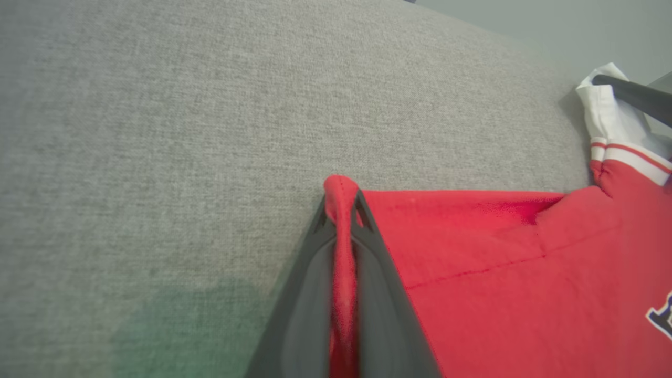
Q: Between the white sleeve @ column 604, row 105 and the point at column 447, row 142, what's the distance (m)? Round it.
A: ~0.16 m
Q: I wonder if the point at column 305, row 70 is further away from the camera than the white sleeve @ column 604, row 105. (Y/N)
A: N
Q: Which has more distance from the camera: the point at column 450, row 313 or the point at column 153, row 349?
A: the point at column 450, row 313
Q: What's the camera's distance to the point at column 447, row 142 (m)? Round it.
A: ~0.14 m
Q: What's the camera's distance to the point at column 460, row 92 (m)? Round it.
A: ~0.17 m
